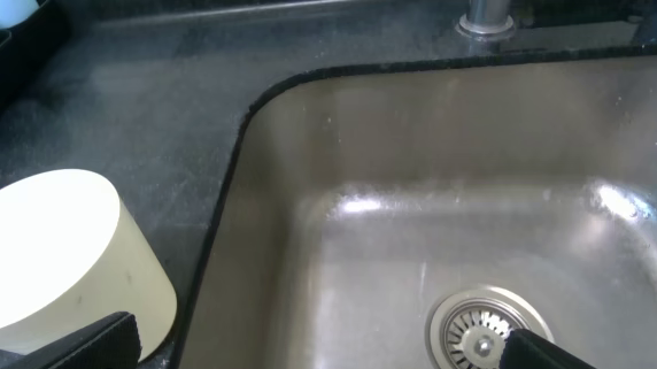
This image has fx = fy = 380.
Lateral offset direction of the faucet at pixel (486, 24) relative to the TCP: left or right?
Right, as far as I can tell.
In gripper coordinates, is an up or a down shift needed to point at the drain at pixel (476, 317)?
Move the gripper down.
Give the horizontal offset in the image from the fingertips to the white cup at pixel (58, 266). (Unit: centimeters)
10 centimeters left.
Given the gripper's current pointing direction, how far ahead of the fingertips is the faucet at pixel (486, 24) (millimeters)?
Estimated 333 millimeters.
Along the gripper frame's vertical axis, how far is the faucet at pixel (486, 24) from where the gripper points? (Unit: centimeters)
The gripper should go 6 centimeters up.
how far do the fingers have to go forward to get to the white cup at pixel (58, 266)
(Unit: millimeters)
38 millimeters more.
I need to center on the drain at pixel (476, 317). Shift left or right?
Right, no doubt.
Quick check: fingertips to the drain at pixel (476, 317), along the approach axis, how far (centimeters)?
Around 22 centimeters forward.
